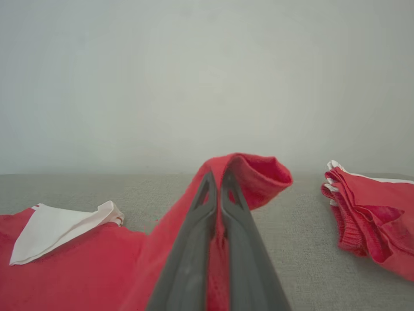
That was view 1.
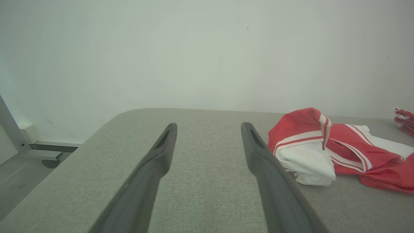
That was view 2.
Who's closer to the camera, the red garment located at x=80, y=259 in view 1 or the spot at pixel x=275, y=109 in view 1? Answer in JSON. {"answer": "red garment located at x=80, y=259 in view 1"}
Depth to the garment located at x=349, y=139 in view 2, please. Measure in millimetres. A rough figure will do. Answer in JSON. {"answer_mm": 288}
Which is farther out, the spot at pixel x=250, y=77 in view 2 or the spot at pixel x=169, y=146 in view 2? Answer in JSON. {"answer": "spot at pixel x=250, y=77 in view 2"}
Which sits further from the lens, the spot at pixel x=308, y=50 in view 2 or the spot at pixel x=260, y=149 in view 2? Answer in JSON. {"answer": "spot at pixel x=308, y=50 in view 2"}
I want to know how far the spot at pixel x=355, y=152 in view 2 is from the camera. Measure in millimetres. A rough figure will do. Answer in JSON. {"answer_mm": 255}
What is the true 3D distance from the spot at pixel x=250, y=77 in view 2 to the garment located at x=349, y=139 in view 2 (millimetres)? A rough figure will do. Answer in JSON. {"answer_mm": 396}
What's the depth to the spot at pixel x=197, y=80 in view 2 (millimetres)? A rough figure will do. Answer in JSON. {"answer_mm": 613}
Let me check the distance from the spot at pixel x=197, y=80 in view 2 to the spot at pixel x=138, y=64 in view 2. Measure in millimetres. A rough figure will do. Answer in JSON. {"answer_mm": 231}
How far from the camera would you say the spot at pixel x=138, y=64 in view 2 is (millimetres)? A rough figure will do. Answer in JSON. {"answer_mm": 587}
